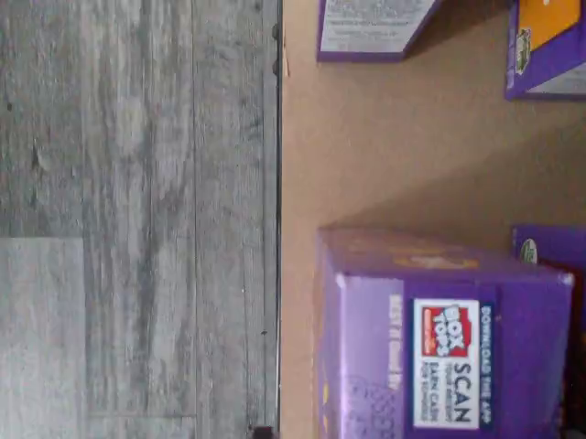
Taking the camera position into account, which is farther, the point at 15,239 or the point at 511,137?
the point at 15,239

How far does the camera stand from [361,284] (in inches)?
4.28

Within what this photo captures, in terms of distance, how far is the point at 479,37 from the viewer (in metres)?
0.303

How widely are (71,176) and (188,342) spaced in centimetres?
13.9

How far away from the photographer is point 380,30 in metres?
0.248

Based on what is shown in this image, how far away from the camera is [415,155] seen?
308 millimetres

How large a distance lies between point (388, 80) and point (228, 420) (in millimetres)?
251

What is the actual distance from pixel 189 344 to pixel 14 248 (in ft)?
0.447

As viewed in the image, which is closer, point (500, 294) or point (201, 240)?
point (500, 294)

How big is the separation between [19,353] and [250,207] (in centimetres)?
18.9

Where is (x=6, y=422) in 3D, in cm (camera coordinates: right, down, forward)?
(-20.6, 13.5, 38.7)

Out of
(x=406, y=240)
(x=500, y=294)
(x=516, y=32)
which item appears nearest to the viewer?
(x=500, y=294)

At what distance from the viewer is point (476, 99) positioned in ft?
1.002

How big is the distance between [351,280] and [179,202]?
0.287 meters

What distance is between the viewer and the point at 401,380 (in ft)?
0.355

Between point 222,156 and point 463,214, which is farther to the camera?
point 222,156

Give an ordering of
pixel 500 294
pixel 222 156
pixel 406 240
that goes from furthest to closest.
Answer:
pixel 222 156, pixel 406 240, pixel 500 294

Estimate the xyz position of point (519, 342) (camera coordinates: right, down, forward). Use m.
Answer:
(0.043, 0.022, 0.108)

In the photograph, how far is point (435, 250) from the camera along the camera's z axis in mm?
159

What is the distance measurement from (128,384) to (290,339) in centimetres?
14.2

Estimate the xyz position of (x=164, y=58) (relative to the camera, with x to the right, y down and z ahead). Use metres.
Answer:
(-0.092, -0.115, 0.374)

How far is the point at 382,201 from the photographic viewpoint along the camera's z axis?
309 mm

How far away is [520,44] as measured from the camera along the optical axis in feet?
0.931
